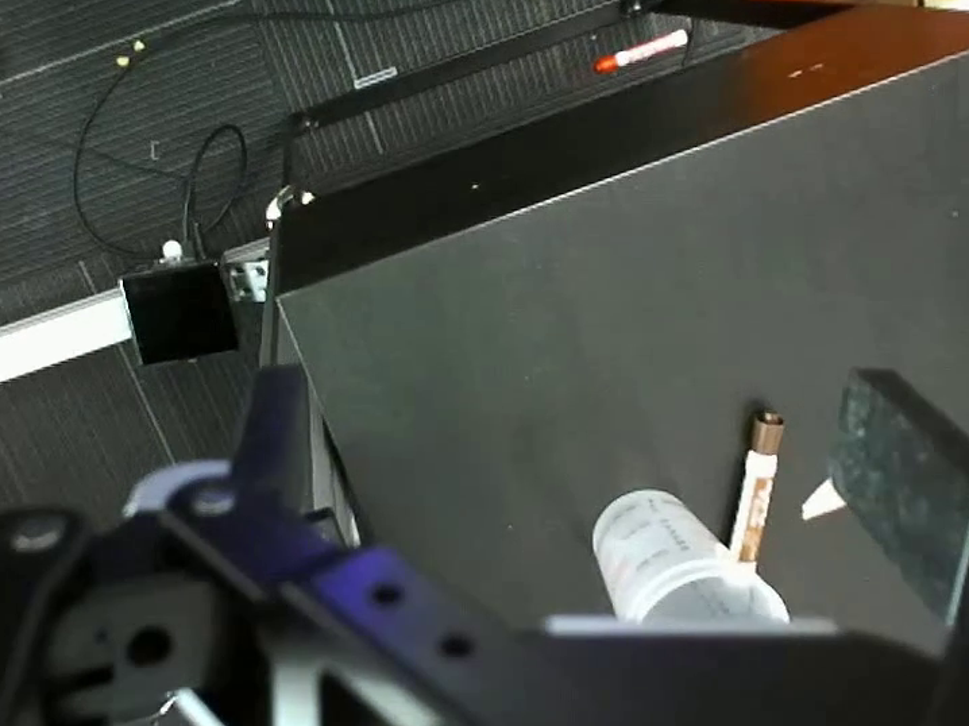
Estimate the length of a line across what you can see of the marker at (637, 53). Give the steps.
Physical span ≈ 12.6 cm
Opposite edges: (594, 69), (688, 36)
Span in the image = √((688 - 594)² + (69 - 36)²) = 100 px
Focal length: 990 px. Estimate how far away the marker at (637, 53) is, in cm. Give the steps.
Distance = focal length × physical span / span in the image = 990 × 12.6 / 100 = 124.7 cm
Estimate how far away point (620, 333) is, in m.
0.614
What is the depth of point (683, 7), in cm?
114.2
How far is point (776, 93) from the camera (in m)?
0.628
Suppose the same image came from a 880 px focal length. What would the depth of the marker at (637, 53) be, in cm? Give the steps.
Distance = focal length × physical span / span in the image = 880 × 12.6 / 100 = 110.9 cm
